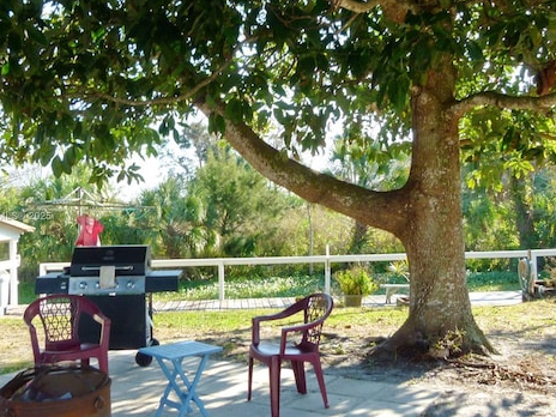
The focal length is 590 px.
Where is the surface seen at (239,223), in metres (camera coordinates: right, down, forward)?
(-1.39, 0.54, 21.22)

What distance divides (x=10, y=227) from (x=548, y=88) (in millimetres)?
11308

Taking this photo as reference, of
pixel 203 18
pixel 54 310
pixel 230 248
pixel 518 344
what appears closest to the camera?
pixel 203 18

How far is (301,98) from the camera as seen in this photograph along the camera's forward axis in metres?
6.89

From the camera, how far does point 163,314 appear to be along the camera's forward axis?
10.9 m

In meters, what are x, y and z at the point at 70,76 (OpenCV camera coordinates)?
(-1.80, -1.15, 5.17)

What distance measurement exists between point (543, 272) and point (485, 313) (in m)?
10.3

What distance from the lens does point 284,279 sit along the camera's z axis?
64.8 ft

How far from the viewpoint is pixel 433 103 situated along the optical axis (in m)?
6.06

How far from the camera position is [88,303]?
4765 millimetres

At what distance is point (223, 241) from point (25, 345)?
43.9ft

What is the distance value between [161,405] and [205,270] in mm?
17339

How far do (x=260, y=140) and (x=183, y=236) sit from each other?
14375 millimetres

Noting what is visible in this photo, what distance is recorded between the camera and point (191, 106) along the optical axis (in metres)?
7.27

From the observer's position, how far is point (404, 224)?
20.0 feet

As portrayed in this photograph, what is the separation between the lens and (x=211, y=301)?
493 inches

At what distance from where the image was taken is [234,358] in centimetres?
632

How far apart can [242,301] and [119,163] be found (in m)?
5.31

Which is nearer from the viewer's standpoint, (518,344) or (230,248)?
(518,344)

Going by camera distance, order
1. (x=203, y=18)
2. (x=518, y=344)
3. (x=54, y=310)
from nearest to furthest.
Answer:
(x=203, y=18) < (x=54, y=310) < (x=518, y=344)

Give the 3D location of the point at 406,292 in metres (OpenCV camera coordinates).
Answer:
(2.81, 1.85, 12.93)

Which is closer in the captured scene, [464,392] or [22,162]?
[464,392]

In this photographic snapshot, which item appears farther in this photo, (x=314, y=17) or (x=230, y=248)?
(x=230, y=248)
